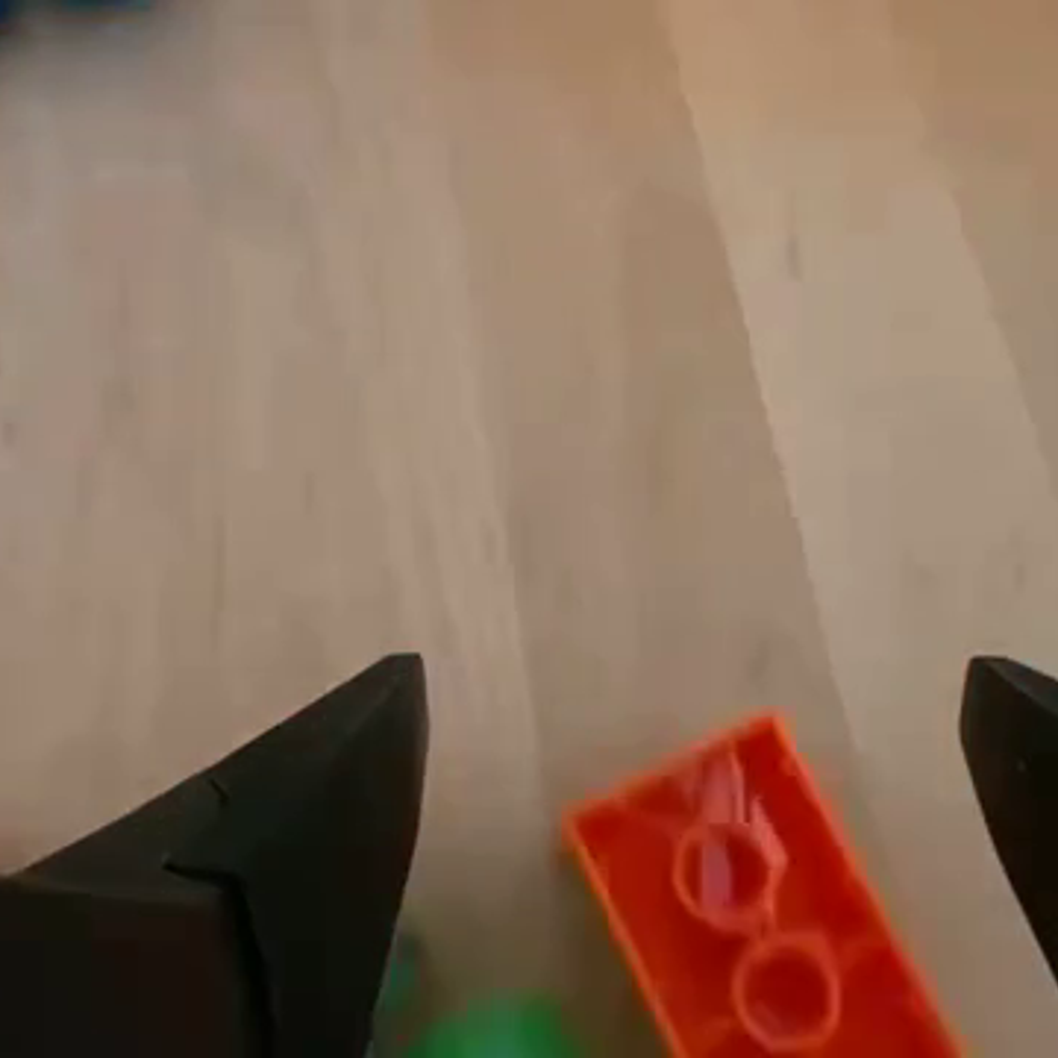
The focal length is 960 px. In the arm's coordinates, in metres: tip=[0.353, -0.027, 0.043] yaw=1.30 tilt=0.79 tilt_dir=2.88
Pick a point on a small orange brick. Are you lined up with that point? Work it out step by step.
Small orange brick: pixel (753, 927)
Where the gripper would land, going straight down: (696, 727)
Error right in the image ≈ 0.006 m
Error up in the image ≈ -0.024 m
Image right, in the arm's axes = (cos(yaw), sin(yaw)) = (cos(1.30), sin(1.30)) = (0.267, 0.964)
Image up, in the arm's axes = (-sin(yaw), cos(yaw)) = (-0.964, 0.267)
Move = error right · image right + error up · image up = 0.006 · (0.267, 0.964) + (-0.024) · (-0.964, 0.267) = (0.025, -0.001) m
New position = tip + move = (0.353, -0.027) + (0.025, -0.001) = (0.378, -0.028) m
Length of the move = √(0.025² + (-0.001)²) = 0.025 m
Lined up (within 0.02 m)? 0.025 ≥ 0.02, so no
